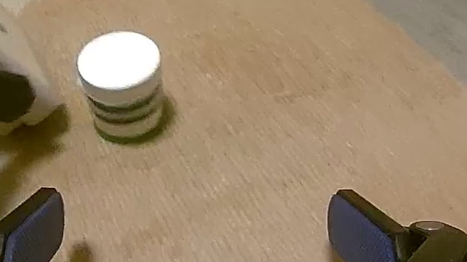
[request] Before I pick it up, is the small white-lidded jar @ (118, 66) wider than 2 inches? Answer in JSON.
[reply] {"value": false}
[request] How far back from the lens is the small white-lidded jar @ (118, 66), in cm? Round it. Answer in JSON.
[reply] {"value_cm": 19}
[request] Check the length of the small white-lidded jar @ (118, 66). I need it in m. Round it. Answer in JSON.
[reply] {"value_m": 0.04}
